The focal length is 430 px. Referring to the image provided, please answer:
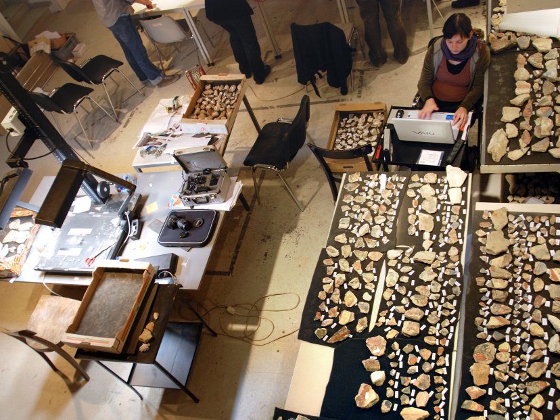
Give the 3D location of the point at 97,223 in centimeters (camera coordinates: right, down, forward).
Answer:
(-155, 11, 365)

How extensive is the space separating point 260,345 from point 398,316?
4.69 feet

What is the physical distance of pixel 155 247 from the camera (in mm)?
3377

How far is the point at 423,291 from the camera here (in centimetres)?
229

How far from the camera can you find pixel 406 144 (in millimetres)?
3149

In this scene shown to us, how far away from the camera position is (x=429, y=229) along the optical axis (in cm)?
248

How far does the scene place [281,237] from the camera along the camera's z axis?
3922 millimetres

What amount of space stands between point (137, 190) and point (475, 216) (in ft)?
9.03

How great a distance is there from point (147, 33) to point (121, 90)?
0.95 m

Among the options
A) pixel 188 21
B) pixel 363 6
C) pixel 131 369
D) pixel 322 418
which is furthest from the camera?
pixel 188 21

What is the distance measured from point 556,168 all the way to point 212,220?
7.70 ft

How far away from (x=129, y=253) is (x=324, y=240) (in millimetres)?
1627

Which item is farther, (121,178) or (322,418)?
(121,178)

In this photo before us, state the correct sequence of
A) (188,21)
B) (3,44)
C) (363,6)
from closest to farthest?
(363,6) < (188,21) < (3,44)

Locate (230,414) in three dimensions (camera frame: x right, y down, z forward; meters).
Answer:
(-0.36, 1.48, 3.09)

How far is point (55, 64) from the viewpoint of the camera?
6.41 meters

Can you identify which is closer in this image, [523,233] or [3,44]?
[523,233]

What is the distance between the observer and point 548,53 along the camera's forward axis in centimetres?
309

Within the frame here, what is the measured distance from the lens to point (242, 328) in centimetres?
348

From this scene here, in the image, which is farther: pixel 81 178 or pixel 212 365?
pixel 212 365

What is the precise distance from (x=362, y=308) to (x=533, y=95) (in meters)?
1.94

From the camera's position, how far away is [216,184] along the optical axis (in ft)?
11.4

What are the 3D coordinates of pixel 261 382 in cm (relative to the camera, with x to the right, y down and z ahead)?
(-14, 128, 318)
